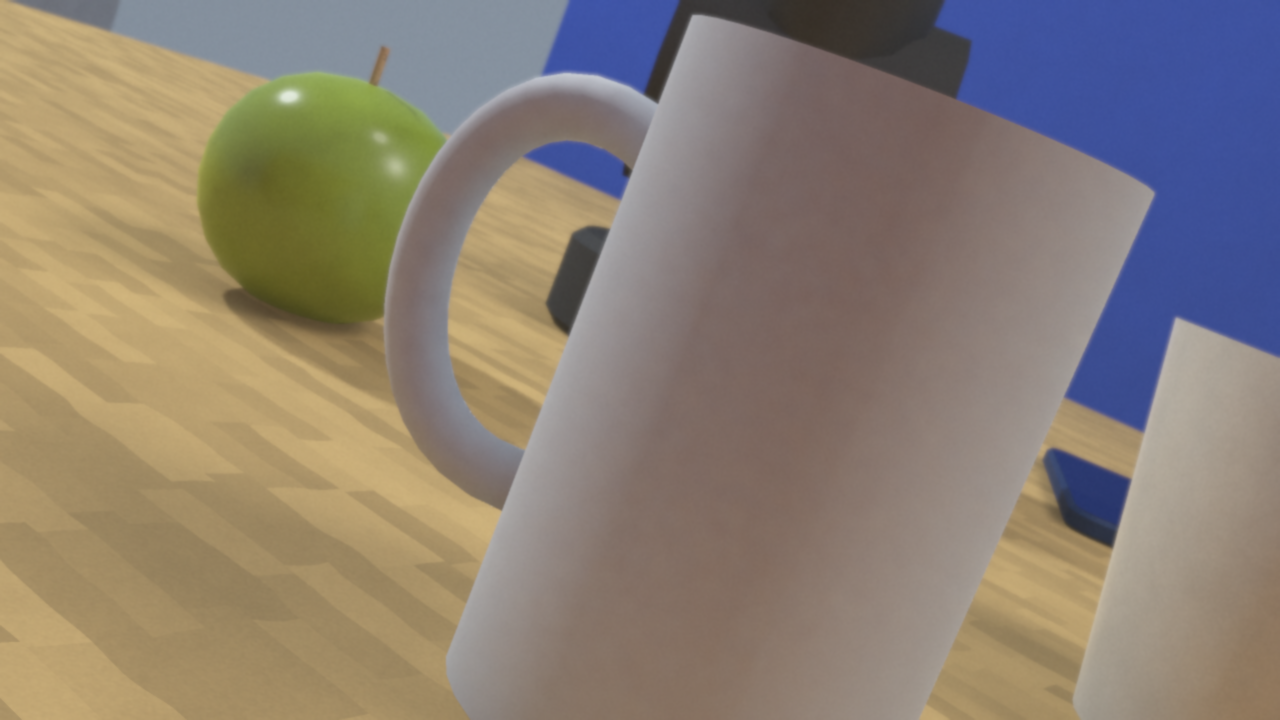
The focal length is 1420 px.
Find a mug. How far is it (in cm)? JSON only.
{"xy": [759, 384], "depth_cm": 16.6}
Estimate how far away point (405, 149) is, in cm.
34.7
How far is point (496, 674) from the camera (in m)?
0.18
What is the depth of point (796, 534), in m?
0.17
